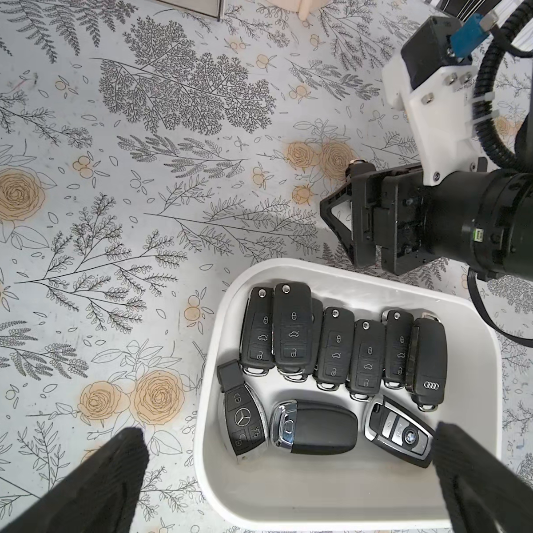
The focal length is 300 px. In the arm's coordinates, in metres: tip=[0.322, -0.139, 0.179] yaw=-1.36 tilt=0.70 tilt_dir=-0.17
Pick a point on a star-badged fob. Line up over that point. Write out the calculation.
Star-badged fob: at (242, 422)
Spot straight below the gripper: (225, 369)
Error right in the picture ≈ 0.014 m
Error up in the picture ≈ -0.039 m
Picture right, in the arm's axes = (cos(yaw), sin(yaw)) = (cos(-1.36), sin(-1.36)) = (0.209, -0.978)
Picture up, in the arm's axes = (-sin(yaw), cos(yaw)) = (0.978, 0.209)
Move = error right · picture right + error up · picture up = 0.014 · (0.209, -0.978) + (-0.039) · (0.978, 0.209) = (-0.035, -0.022) m
New position = tip + move = (0.322, -0.139) + (-0.035, -0.022) = (0.287, -0.161) m
Distance to move = √((-0.035)² + (-0.022)²) = 0.041 m
Lined up to begin with (within 0.02 m)? 0.041 ≥ 0.02, so no
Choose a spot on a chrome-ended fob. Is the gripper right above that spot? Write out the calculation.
Chrome-ended fob: at (313, 427)
Spot straight below the gripper: (225, 369)
Error right in the picture ≈ 0.075 m
Error up in the picture ≈ -0.048 m
Picture right, in the arm's axes = (cos(yaw), sin(yaw)) = (cos(-1.36), sin(-1.36)) = (0.209, -0.978)
Picture up, in the arm's axes = (-sin(yaw), cos(yaw)) = (0.978, 0.209)
Move = error right · picture right + error up · picture up = 0.075 · (0.209, -0.978) + (-0.048) · (0.978, 0.209) = (-0.031, -0.083) m
New position = tip + move = (0.322, -0.139) + (-0.031, -0.083) = (0.291, -0.222) m
Distance to move = √((-0.031)² + (-0.083)²) = 0.089 m
Lined up (within 0.02 m)? 0.089 ≥ 0.02, so no
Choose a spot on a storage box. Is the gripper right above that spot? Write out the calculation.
Storage box: at (313, 493)
Spot straight below the gripper: (225, 369)
Error right in the picture ≈ 0.066 m
Error up in the picture ≈ -0.085 m
Picture right, in the arm's axes = (cos(yaw), sin(yaw)) = (cos(-1.36), sin(-1.36)) = (0.209, -0.978)
Picture up, in the arm's axes = (-sin(yaw), cos(yaw)) = (0.978, 0.209)
Move = error right · picture right + error up · picture up = 0.066 · (0.209, -0.978) + (-0.085) · (0.978, 0.209) = (-0.069, -0.082) m
New position = tip + move = (0.322, -0.139) + (-0.069, -0.082) = (0.253, -0.221) m
Distance to move = √((-0.069)² + (-0.082)²) = 0.107 m
Lined up (within 0.02 m)? 0.107 ≥ 0.02, so no
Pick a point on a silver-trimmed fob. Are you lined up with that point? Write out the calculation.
Silver-trimmed fob: at (399, 431)
Spot straight below the gripper: (225, 369)
Error right in the picture ≈ 0.159 m
Error up in the picture ≈ -0.058 m
Picture right, in the arm's axes = (cos(yaw), sin(yaw)) = (cos(-1.36), sin(-1.36)) = (0.209, -0.978)
Picture up, in the arm's axes = (-sin(yaw), cos(yaw)) = (0.978, 0.209)
Move = error right · picture right + error up · picture up = 0.159 · (0.209, -0.978) + (-0.058) · (0.978, 0.209) = (-0.023, -0.168) m
New position = tip + move = (0.322, -0.139) + (-0.023, -0.168) = (0.299, -0.307) m
Distance to move = √((-0.023)² + (-0.168)²) = 0.170 m
Lined up (within 0.02 m)? 0.170 ≥ 0.02, so no
